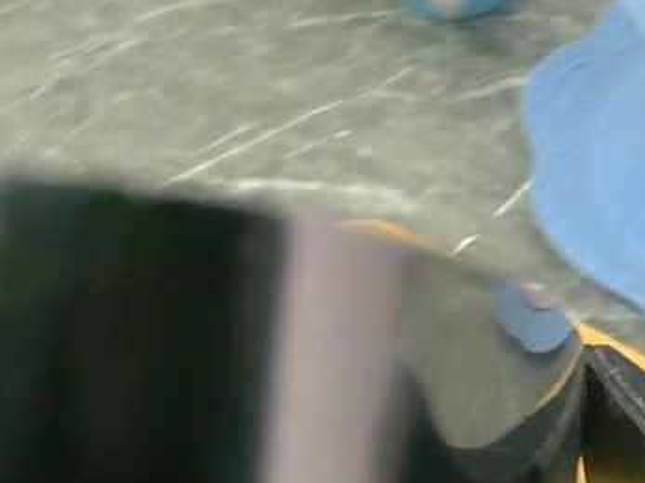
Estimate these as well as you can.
Prompt: Let me know the depth of point column 482, row 99.
Response: About 0.443m.

Prompt: Work out how far point column 592, row 90 is from the camera's viewpoint.
Response: About 0.422m.

Prompt: Say whether point column 458, row 207 sits closer to the lens than point column 21, row 151 does. Answer yes or no.
Response: Yes.

Prompt: Depth reading at point column 259, row 69?
Response: About 0.488m.

